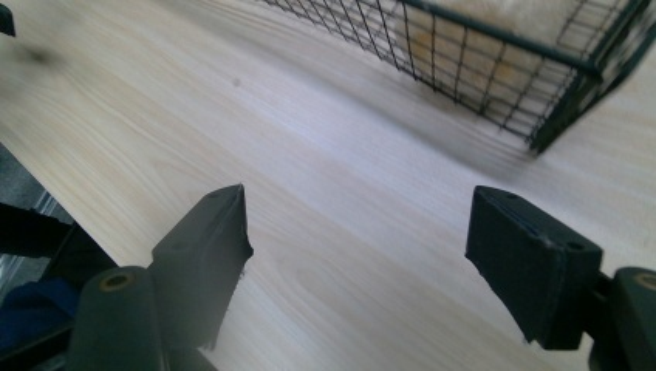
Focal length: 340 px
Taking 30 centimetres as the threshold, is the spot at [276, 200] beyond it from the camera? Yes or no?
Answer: no
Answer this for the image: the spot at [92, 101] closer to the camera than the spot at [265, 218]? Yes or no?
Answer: no
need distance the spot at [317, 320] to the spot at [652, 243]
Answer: 15.7 centimetres
